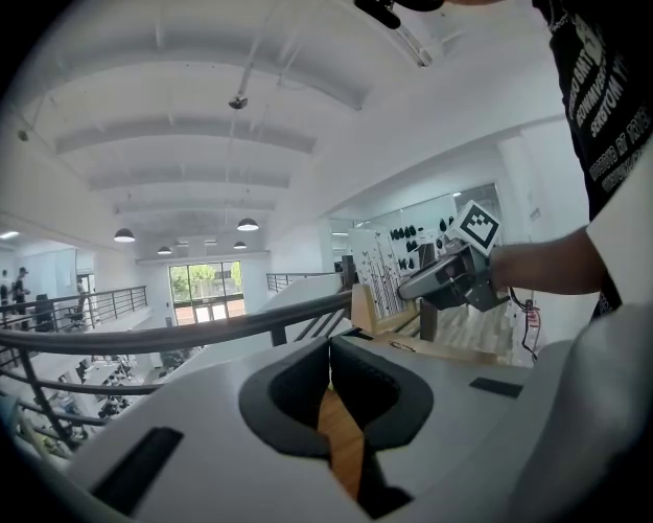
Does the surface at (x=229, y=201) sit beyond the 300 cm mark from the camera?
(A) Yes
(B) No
A
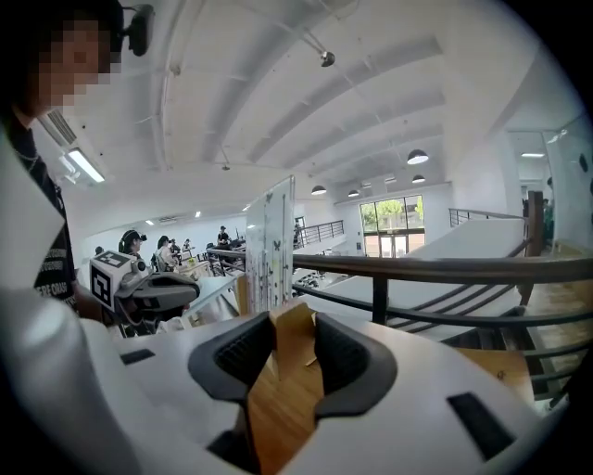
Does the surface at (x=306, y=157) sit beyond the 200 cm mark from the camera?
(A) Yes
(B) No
A
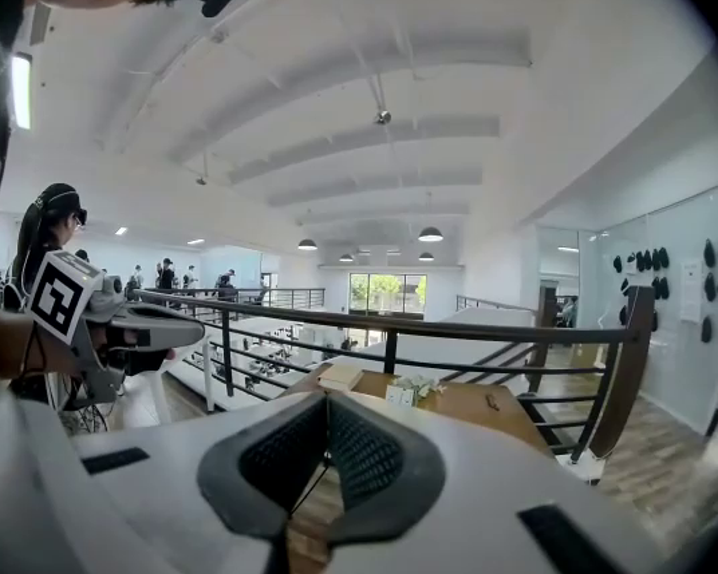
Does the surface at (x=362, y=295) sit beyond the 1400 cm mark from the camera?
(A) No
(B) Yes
A
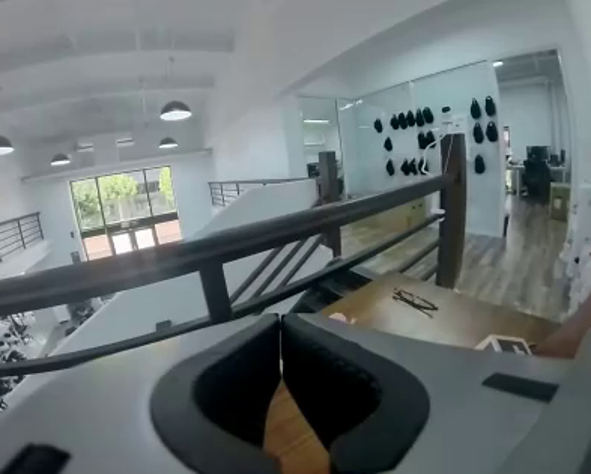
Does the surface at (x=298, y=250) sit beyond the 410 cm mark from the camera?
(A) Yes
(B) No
B
